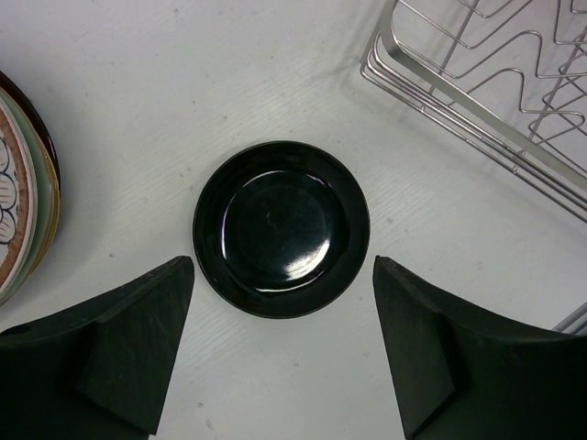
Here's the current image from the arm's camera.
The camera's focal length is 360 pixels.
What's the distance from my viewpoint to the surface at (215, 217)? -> ~291 mm
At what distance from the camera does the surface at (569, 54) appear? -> ~351 mm
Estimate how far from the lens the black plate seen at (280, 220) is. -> ~308 mm
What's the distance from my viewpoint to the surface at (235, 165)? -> ~286 mm
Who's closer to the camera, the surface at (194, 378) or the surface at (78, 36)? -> The surface at (78, 36)
